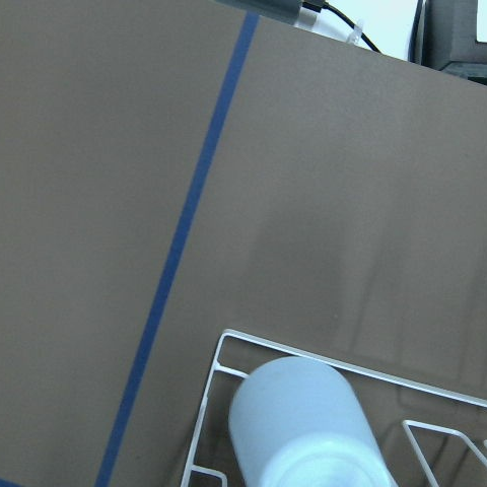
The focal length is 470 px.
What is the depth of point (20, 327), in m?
0.359
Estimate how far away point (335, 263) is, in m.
0.348
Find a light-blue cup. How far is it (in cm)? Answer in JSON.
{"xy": [300, 431], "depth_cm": 19.7}
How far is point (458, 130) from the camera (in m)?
0.341
